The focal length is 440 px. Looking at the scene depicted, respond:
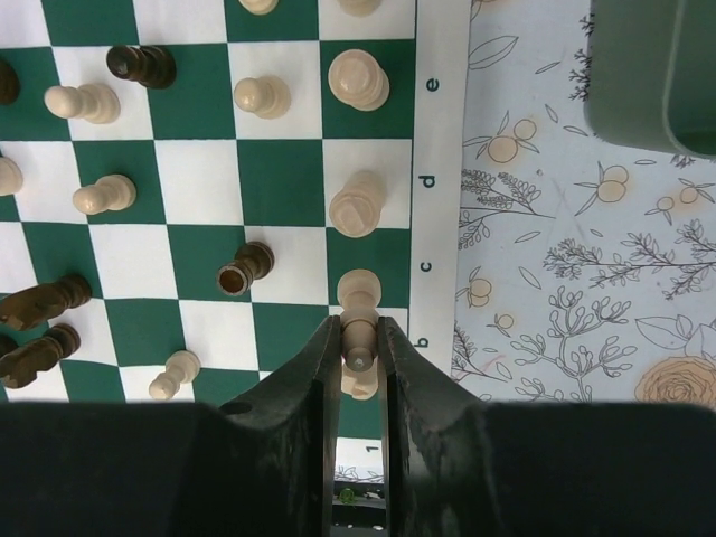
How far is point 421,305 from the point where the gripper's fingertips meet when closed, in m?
0.059

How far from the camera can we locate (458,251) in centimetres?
19.1

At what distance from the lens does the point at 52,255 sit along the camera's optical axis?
21.1 centimetres

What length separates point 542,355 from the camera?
0.668 ft

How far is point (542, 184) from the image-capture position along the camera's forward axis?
0.179 metres

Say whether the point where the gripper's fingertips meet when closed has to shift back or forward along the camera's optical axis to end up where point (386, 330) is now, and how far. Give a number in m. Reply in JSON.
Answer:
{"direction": "back", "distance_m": 0.020}

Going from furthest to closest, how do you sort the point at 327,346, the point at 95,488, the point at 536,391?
the point at 536,391 → the point at 327,346 → the point at 95,488

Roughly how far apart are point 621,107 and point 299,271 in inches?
5.44

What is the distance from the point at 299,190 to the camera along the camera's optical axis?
18.9cm

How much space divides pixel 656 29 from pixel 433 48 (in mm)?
74

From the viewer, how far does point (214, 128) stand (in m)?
0.184

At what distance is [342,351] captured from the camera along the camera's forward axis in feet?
0.453

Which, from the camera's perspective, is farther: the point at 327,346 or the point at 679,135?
the point at 679,135

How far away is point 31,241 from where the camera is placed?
0.209m

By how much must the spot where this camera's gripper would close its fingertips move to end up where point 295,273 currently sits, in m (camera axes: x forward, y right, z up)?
(0.052, -0.029, 0.019)

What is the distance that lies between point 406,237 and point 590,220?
0.252ft

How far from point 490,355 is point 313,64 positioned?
0.149m

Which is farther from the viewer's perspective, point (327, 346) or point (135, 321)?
point (135, 321)

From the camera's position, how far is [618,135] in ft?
0.496

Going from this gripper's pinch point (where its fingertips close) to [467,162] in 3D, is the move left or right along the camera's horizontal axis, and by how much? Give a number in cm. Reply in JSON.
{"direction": "right", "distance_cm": 4.5}

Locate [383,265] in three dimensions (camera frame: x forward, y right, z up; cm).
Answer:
(19.6, 0.9, 0.3)

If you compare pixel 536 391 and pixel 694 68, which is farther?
pixel 536 391

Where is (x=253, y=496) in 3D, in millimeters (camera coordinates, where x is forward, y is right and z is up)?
(49, -12, -25)

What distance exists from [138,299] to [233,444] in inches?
7.80

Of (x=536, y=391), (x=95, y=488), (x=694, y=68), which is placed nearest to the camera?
(x=95, y=488)

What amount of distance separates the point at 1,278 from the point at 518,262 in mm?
251

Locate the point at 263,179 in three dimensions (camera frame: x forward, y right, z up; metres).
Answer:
(0.189, -0.043, 0.040)
